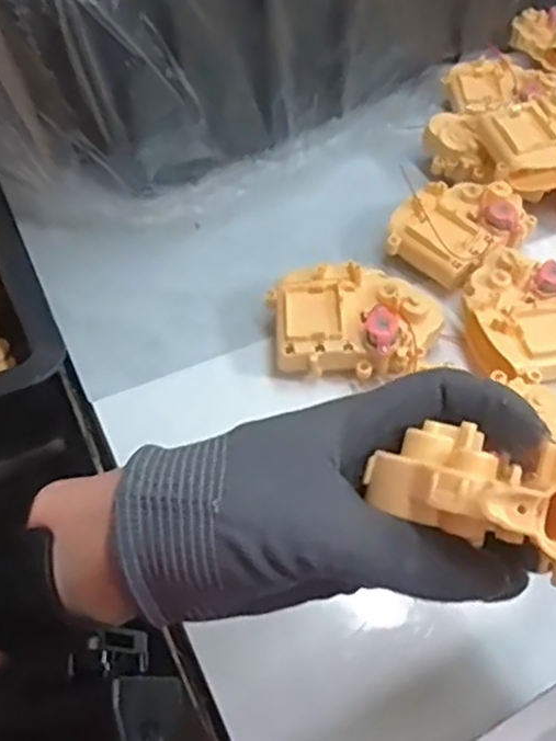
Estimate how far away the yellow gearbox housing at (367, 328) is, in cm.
43.3
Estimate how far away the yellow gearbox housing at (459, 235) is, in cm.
51.0
